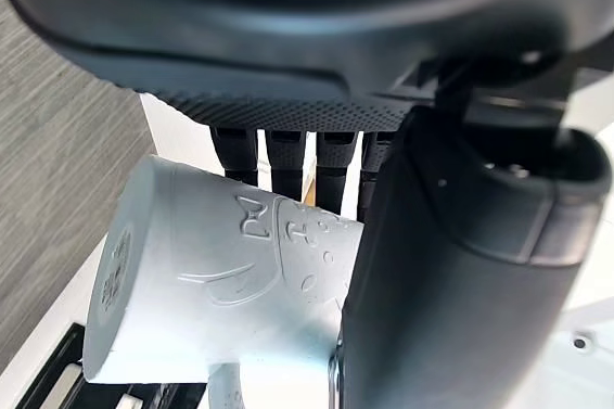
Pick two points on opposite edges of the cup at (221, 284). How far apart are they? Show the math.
Actual size: about 5.8 cm
Opposite edges: (198, 382), (245, 184)
Apparent size = sqrt((245 - 198)^2 + (382 - 184)^2) = 204 px
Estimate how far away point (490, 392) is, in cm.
5.7
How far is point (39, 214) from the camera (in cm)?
110.8
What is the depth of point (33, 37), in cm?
85.2
